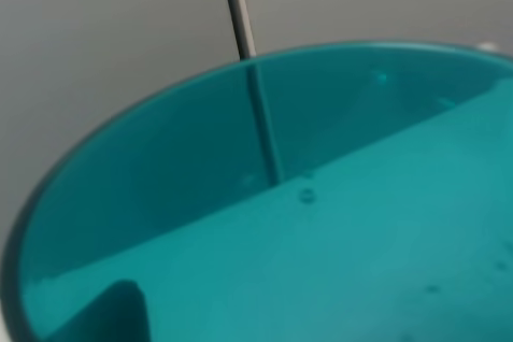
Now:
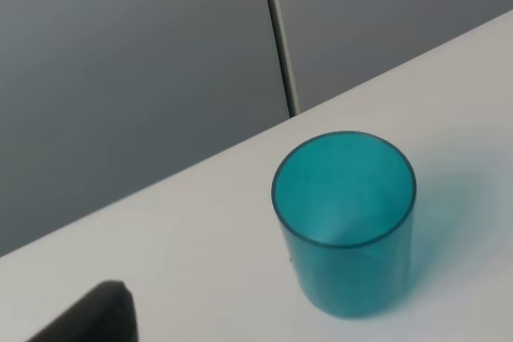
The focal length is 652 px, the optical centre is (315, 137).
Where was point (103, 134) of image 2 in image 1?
out of view
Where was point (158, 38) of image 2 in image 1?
[46, 98]
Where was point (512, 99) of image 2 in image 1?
out of view
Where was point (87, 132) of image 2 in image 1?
out of view
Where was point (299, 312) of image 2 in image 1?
out of view
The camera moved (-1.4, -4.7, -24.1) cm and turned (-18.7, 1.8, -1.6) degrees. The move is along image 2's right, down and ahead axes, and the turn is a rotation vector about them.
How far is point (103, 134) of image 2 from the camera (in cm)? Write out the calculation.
Same point in image 1: out of view, so can't triangulate
Depth ≈ 58.4 cm
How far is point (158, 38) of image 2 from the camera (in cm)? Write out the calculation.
Same point in image 1: (46, 98)
Lens distortion: small
Corrected for the turn = (46, 98) rotated by (18.7, -1.8, 1.6) degrees = (3, -139)
Disparity in y = -139 - 38 = -177 px
Pixels from centre = -139 - 137 = -276 px
Depth = (focal length · move down - pixels from centre · move ahead) / disparity = (652 · (-4.7) - (-276) · (-24.1)) / (-177) = (-3064.4 - 6651.6) / (-177) = -9716 / (-177) = 54.9 cm
